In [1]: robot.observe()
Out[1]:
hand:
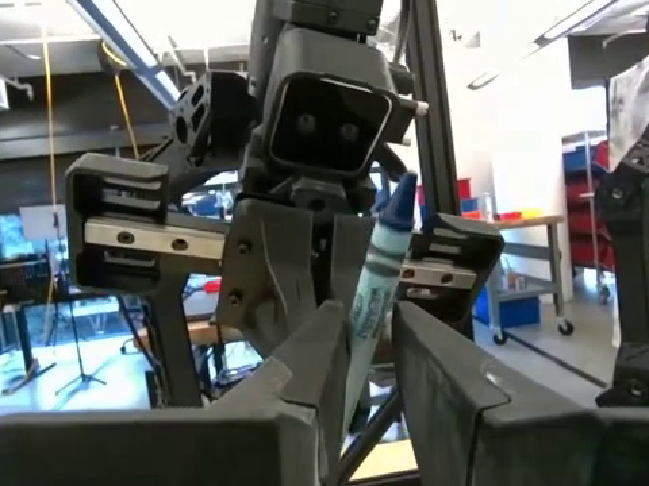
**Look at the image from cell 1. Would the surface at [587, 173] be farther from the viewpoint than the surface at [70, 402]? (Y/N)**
Y

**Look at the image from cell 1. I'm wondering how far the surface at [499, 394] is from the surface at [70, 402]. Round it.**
3.7 m

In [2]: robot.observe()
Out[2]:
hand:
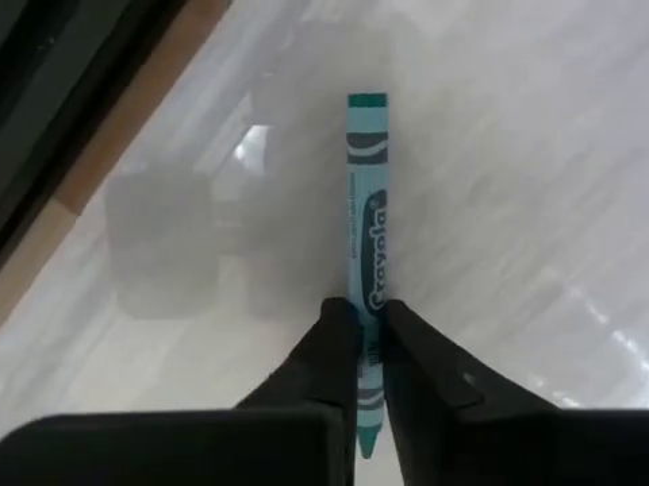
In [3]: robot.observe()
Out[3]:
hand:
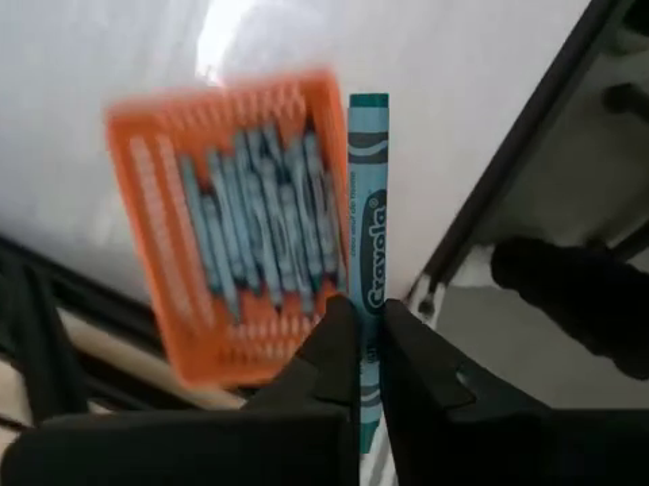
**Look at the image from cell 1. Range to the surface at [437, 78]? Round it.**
0.5 m

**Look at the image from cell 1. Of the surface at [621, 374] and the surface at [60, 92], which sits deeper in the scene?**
the surface at [60, 92]

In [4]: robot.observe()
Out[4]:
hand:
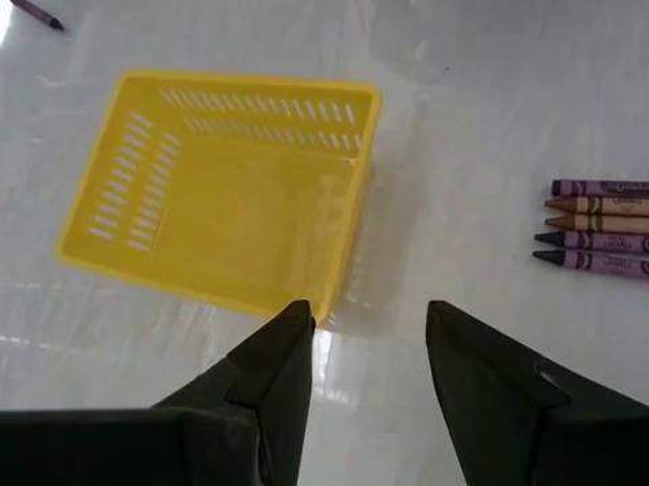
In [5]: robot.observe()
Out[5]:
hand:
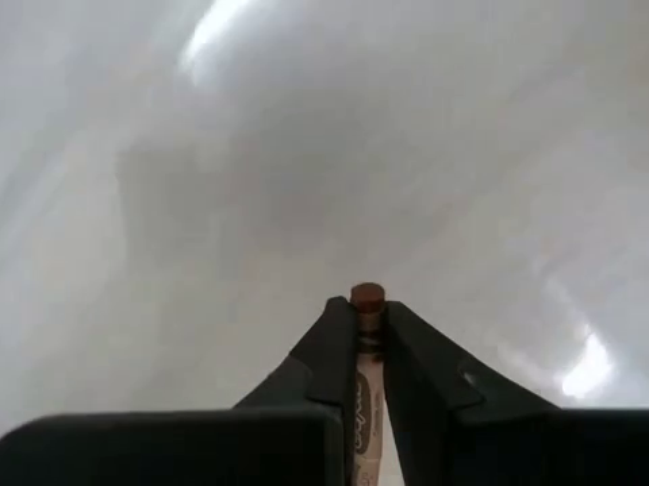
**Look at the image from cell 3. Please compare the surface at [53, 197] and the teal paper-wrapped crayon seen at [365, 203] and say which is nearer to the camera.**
the teal paper-wrapped crayon seen at [365, 203]

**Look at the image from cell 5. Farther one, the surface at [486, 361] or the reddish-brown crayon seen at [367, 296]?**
the surface at [486, 361]

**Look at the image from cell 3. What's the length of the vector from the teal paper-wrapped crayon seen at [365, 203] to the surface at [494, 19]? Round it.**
0.2 m

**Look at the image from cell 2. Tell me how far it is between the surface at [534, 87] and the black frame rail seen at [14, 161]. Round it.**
0.1 m

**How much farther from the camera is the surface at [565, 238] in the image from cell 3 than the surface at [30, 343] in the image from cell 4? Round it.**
0.8 m

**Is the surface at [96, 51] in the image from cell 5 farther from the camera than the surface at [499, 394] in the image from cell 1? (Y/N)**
Y

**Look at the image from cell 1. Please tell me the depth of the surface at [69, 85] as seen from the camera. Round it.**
4.0 m

